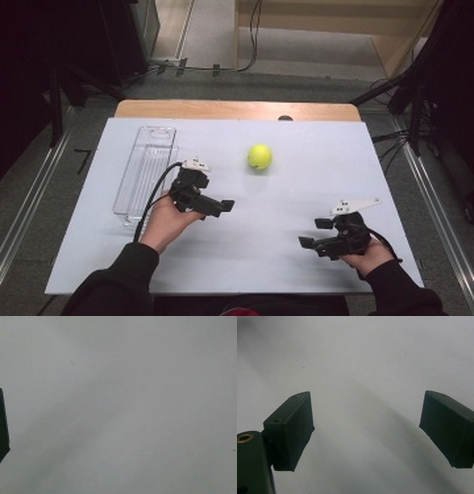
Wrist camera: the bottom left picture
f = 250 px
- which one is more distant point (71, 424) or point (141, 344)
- point (141, 344)
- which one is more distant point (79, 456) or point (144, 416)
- point (144, 416)
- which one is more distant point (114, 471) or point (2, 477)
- point (114, 471)
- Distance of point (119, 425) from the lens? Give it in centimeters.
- roughly 17.8 cm
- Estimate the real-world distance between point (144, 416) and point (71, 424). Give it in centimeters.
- roughly 5.5 cm
